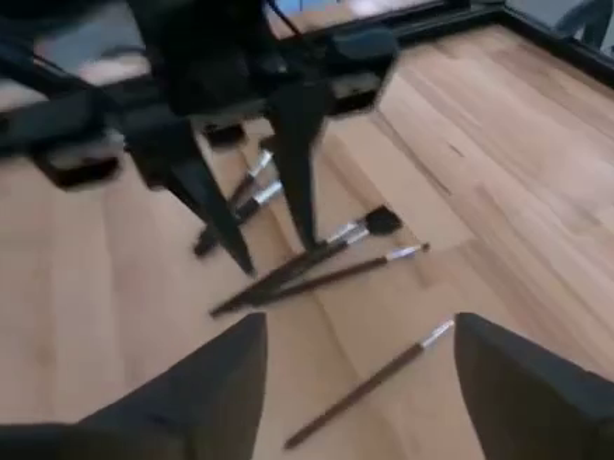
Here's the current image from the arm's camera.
If this photo were cropped to just its right half, would most of the silver ferrule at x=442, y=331 survive the crop?
yes

Swiping the silver ferrule away from the gripper: right or left, from the camera's view?
right

